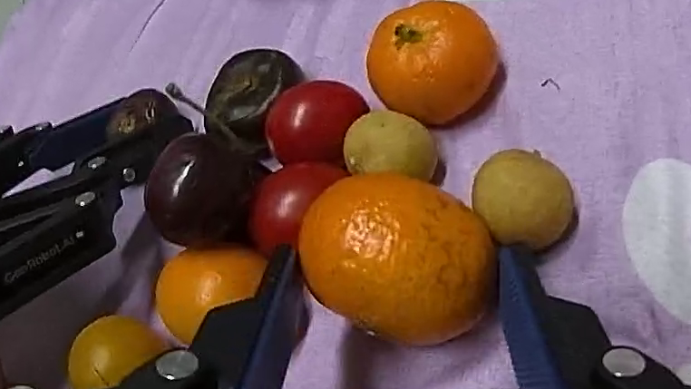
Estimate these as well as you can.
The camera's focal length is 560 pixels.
Q1. Turn the photo upside down with a half-turn. Is the orange located at (392, 251) then to the right or left of the red fruit located at (286, 194)?
A1. Left.

Q2. If the orange located at (392, 251) is towed to the left on screen, is it being pulled toward the red fruit located at (286, 194)?
A2. Yes.

